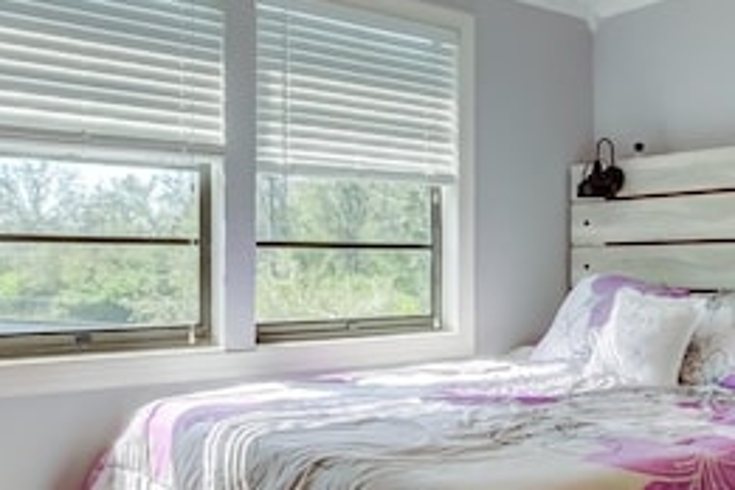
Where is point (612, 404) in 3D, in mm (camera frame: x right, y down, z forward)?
(732, 472, 2525)

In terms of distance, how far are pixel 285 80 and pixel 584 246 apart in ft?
5.50

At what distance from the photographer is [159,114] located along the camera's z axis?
295 centimetres

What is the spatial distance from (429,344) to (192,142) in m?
1.31

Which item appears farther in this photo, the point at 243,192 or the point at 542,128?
the point at 542,128

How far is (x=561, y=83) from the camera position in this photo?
162 inches

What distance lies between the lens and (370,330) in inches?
139

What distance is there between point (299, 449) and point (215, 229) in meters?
1.31

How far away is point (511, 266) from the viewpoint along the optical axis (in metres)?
3.91

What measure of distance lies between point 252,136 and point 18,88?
0.80m

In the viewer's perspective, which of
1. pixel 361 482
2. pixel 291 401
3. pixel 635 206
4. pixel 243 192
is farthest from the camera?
pixel 635 206

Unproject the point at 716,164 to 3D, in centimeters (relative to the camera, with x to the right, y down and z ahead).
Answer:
(145, -33, 347)

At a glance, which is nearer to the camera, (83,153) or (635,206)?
(83,153)

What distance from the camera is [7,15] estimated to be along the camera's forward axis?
2.68 metres

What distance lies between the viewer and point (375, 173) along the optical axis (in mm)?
3504

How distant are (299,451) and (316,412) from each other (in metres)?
0.42

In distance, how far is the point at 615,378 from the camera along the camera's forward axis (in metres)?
2.94

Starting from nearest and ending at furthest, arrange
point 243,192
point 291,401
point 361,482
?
point 361,482 → point 291,401 → point 243,192

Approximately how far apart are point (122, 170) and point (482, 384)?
4.65 feet

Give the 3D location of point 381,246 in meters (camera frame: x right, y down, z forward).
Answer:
(0.07, 0.00, 3.60)

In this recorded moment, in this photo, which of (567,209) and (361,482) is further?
(567,209)

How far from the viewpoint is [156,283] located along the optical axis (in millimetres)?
3022

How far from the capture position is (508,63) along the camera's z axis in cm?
392
